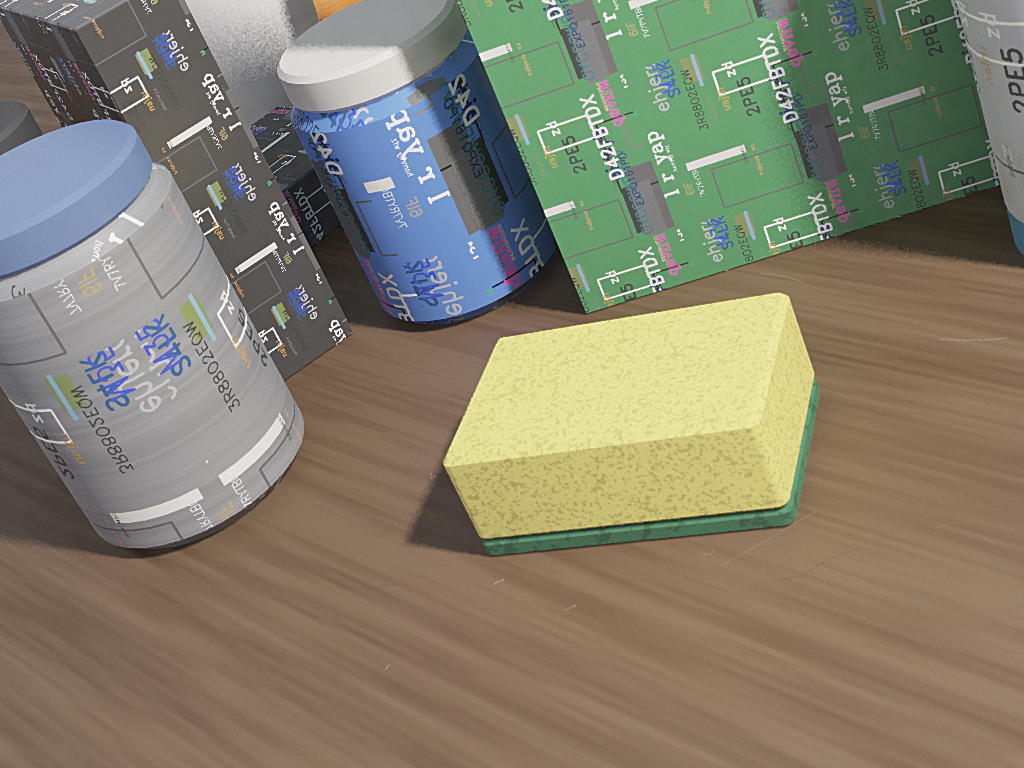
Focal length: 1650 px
the jar at [417, 158] distance from viewpoint: 58.3cm
camera-to-sponge at [639, 429] distance: 45.8cm
measured depth of the spot at pixel [348, 118]: 57.9cm
camera-to-spot at pixel [54, 481] distance: 64.2cm
